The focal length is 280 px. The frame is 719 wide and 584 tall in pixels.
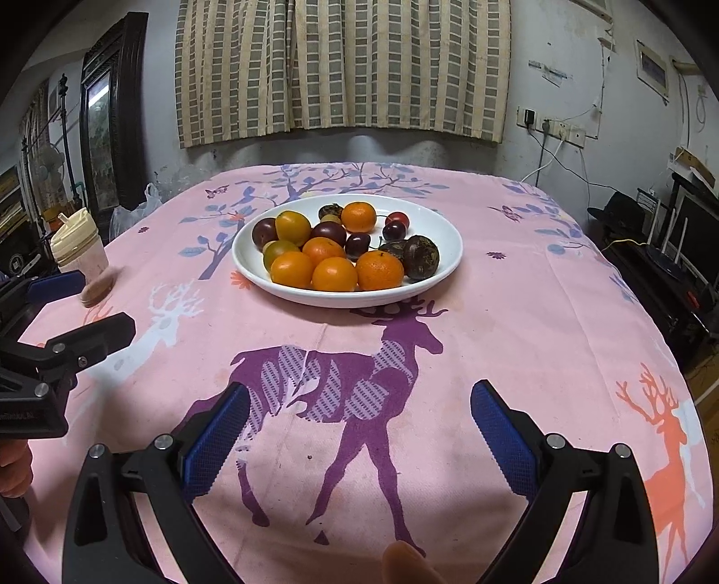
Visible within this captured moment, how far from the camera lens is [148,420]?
14.9cm

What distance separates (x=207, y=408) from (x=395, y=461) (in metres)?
0.133

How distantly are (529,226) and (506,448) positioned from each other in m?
0.435

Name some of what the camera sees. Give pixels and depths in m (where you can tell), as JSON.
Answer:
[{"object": "white plate", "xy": [442, 234], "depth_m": 0.317}, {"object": "cream lid", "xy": [80, 251]}]

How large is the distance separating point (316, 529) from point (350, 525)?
19 millimetres

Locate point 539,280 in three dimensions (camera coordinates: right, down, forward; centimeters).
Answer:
(20.6, -2.9, 27.2)

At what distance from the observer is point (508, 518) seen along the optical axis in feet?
0.345

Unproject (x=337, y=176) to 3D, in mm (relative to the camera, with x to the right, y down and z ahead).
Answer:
(-53, -286, 563)

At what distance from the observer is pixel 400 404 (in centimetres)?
17.2

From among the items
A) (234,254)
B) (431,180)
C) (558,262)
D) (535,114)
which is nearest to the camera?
(234,254)

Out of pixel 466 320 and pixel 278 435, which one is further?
pixel 466 320

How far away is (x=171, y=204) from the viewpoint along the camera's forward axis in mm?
492

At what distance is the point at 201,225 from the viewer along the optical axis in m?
0.401

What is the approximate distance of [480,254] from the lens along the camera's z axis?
31.8 cm

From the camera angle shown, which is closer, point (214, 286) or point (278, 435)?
point (278, 435)

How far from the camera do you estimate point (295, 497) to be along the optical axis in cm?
12.5

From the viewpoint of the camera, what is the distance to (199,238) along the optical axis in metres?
0.364

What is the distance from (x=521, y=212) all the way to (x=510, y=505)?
496 millimetres
